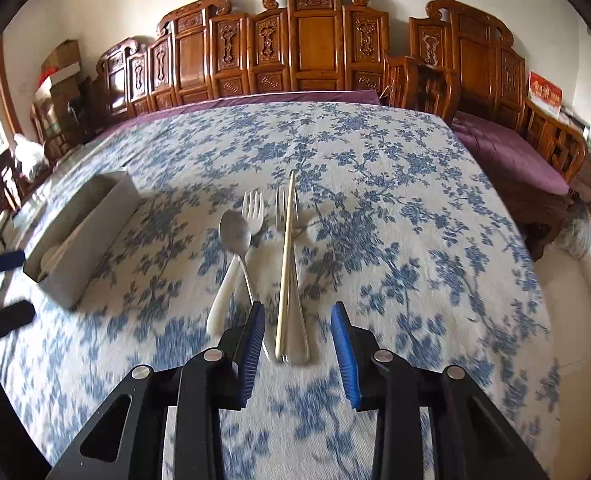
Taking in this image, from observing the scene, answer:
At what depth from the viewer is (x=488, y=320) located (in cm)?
15.5

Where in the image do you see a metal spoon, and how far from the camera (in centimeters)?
(235, 231), 22.1 centimeters

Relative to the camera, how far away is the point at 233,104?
979 mm

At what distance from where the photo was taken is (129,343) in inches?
6.59

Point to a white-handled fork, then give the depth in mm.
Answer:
(253, 209), 268 mm

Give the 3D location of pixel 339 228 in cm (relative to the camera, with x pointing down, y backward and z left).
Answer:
(-1.2, -24.1, -4.4)

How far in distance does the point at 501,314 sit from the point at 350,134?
358 millimetres

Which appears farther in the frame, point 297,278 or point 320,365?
point 297,278

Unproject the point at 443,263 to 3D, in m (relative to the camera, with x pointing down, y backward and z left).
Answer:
(0.021, -0.201, -0.140)

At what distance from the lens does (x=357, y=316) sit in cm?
17.7

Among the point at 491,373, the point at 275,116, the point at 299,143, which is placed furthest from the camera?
the point at 275,116

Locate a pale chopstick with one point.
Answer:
(286, 267)

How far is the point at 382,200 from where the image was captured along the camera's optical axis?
265 mm

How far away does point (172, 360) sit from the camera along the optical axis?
0.16m

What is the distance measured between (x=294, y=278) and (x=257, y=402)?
0.10 metres

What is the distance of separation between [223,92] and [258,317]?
1.38 m

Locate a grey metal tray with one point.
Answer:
(97, 203)

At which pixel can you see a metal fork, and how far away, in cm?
(295, 319), 17.8 cm

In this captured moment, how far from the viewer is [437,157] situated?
1.105ft

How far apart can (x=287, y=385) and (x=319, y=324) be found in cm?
5.2

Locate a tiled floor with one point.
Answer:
(568, 299)

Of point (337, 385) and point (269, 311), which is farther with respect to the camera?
point (269, 311)

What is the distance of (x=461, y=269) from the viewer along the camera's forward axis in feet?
0.64
